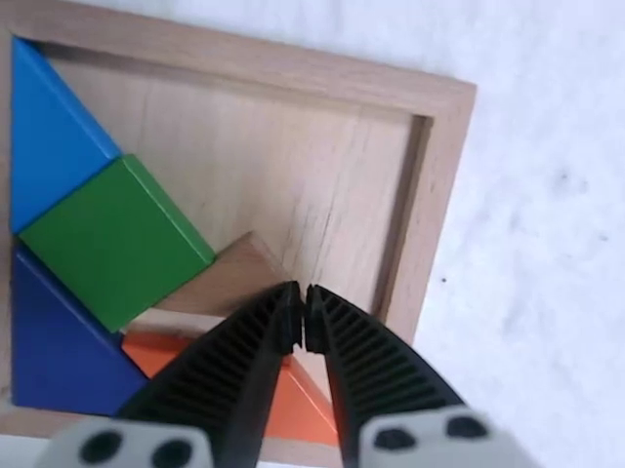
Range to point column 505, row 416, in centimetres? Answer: about 14.4 centimetres
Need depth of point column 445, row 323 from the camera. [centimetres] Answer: about 13.4 centimetres
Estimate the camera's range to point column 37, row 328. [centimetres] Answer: about 11.8 centimetres
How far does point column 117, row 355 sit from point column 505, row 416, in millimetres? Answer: about 121 millimetres
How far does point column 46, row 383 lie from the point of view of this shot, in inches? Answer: about 4.9 inches
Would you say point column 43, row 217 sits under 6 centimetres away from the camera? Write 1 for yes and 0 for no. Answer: 0
